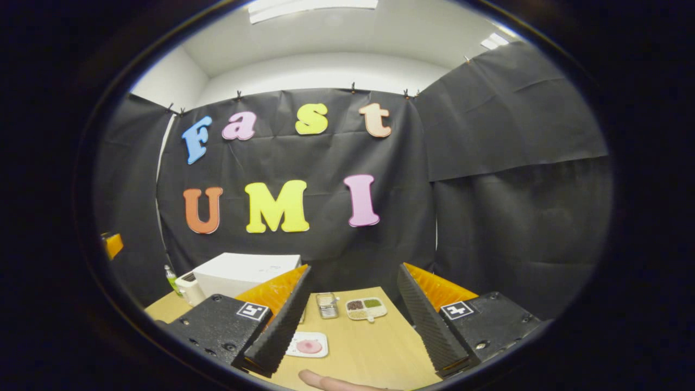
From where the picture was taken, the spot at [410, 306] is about 10 centimeters away.
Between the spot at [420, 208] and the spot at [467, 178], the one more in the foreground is the spot at [467, 178].
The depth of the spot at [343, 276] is 86 centimeters.
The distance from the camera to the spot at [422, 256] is 94 centimeters.
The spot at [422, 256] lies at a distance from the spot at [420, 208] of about 33 centimeters.
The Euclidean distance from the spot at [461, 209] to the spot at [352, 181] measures 59 centimeters.
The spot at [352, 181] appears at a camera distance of 89 centimeters.
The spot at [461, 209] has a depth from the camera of 75 centimeters.
